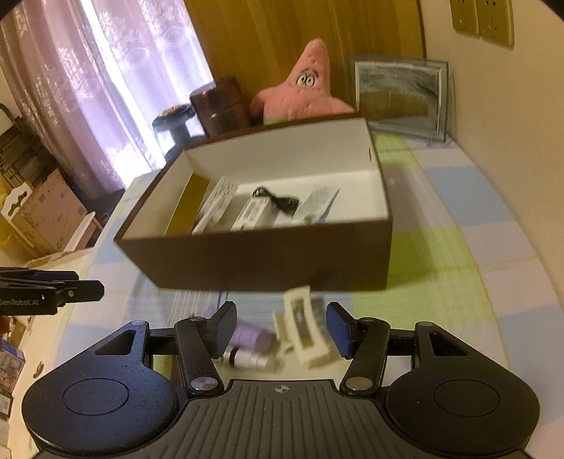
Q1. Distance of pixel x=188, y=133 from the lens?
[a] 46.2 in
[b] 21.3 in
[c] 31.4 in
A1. b

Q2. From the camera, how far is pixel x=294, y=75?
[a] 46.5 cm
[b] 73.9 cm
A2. a

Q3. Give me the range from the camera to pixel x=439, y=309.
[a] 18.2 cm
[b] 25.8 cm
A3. b

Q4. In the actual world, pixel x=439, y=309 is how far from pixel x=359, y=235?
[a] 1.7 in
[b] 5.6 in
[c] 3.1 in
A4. b

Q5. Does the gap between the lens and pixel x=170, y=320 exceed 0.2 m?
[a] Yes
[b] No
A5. a

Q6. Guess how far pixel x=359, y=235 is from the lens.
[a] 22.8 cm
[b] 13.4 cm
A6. a

